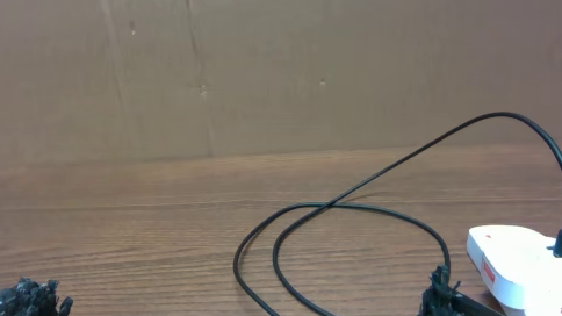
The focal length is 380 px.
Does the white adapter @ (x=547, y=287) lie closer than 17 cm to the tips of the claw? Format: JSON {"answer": false}
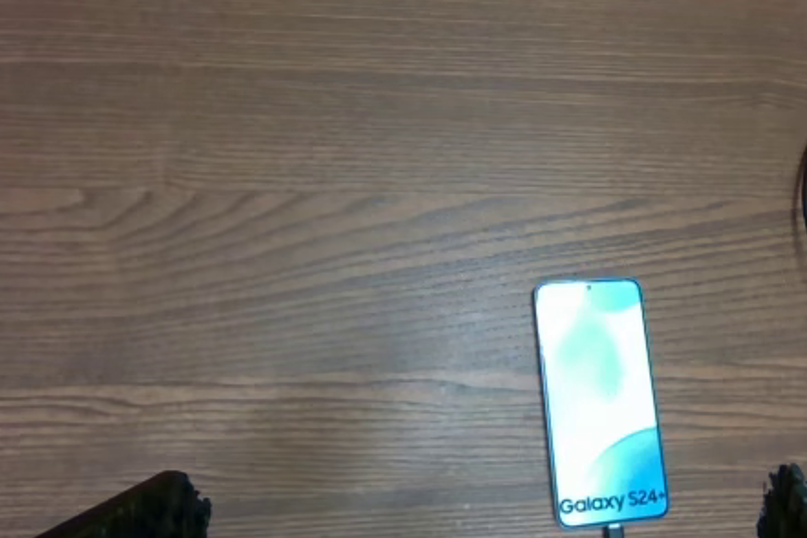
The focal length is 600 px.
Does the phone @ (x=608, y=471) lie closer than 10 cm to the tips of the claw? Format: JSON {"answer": false}
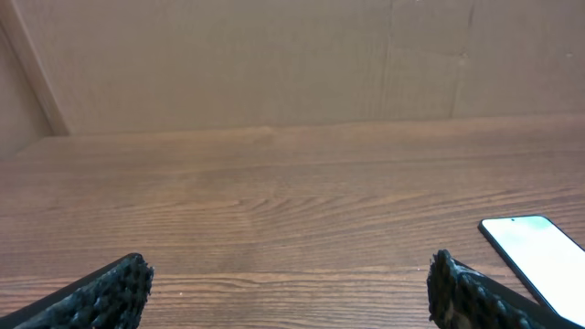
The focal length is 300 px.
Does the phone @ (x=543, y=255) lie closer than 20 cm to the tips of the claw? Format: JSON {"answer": false}
